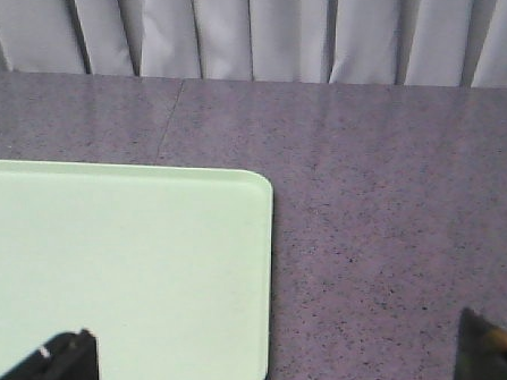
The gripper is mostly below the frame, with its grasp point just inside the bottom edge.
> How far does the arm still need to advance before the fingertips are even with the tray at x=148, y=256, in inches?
12.0 inches
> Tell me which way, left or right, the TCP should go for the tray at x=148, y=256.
Left
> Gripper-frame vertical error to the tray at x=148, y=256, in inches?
4.6 inches down
